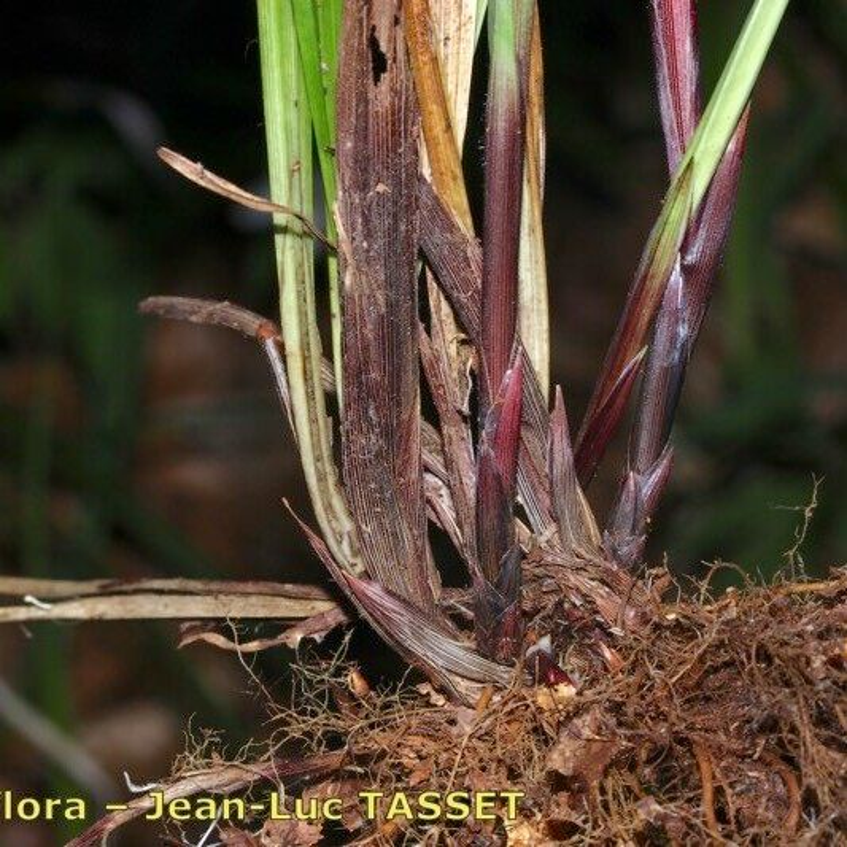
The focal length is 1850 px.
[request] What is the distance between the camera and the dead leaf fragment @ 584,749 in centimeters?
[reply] Its depth is about 18.9 cm.
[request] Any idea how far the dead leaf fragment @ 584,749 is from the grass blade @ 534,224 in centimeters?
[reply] I get 5.6 cm.
